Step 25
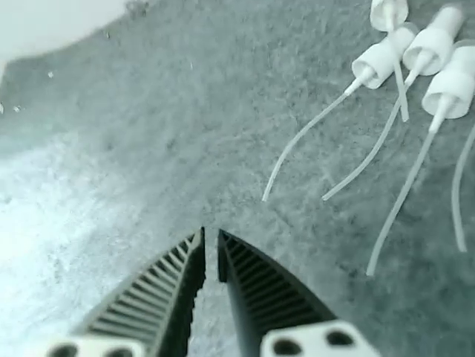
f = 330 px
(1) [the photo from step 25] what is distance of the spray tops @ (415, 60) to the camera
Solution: The spray tops @ (415, 60) sit about 7.9 inches away.
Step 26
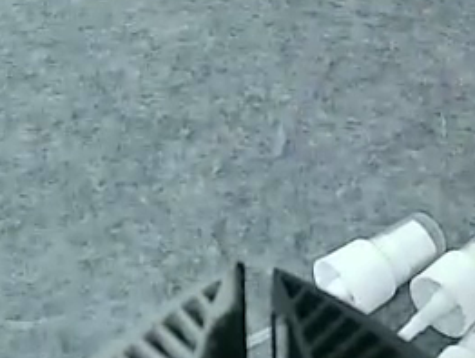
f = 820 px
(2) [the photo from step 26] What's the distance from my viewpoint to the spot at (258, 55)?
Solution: The spot at (258, 55) sits about 16.1 inches away.
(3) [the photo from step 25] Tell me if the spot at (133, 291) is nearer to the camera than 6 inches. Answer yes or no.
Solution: yes
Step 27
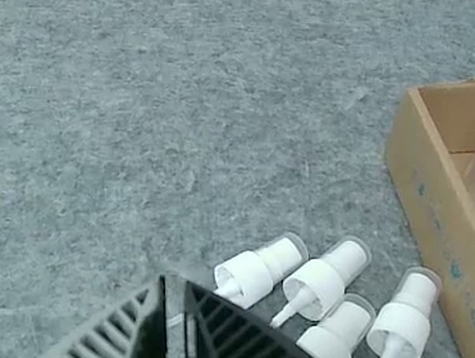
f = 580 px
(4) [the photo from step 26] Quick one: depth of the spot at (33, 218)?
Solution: Looks like 13.8 inches.
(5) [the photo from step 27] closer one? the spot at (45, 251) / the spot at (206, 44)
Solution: The spot at (45, 251), I think.
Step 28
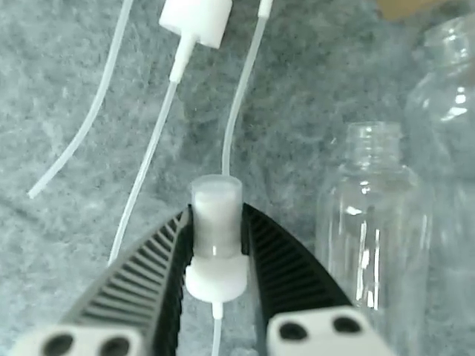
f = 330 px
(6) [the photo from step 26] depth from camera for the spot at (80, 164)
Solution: 14.6 inches, roughly.
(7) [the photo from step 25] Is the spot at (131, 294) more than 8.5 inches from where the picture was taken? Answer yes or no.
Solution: no
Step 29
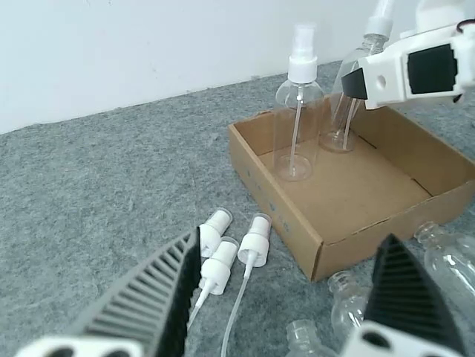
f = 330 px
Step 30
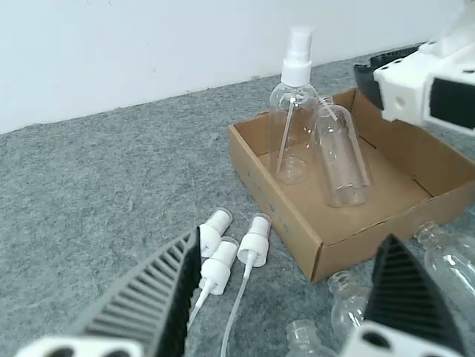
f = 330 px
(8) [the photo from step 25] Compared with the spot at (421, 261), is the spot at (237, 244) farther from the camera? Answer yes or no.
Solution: no
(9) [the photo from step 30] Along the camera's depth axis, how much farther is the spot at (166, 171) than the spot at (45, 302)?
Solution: My estimate is 5.0 inches.
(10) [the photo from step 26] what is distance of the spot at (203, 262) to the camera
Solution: Roughly 13.2 inches.
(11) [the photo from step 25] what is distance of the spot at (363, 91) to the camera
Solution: 8.6 inches or so.
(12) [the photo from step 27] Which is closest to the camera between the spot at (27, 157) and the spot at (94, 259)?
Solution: Pretty sure it's the spot at (94, 259).
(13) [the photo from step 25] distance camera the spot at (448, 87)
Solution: Estimated at 7.1 inches.
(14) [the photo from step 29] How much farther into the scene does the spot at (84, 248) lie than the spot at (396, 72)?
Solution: Close to 3.8 inches.
